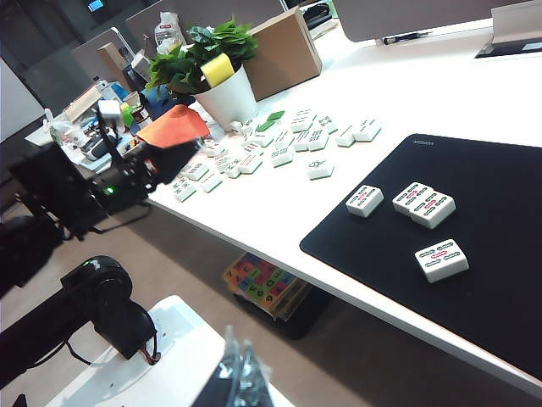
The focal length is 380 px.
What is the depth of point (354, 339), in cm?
126.2
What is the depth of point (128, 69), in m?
1.771
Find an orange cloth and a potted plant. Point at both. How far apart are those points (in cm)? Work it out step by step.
Orange cloth: pixel (179, 126), depth ≈ 102.2 cm
Potted plant: pixel (229, 102), depth ≈ 97.5 cm
Offset in the image plane ≈ 14.6 cm
Depth offset = 102.2 - 97.5 = 4.7 cm
Total distance = sqrt(offset in the image plane^2 + depth offset^2) = sqrt(14.6^2 + 4.7^2) = 15.3 cm
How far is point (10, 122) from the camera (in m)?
3.506
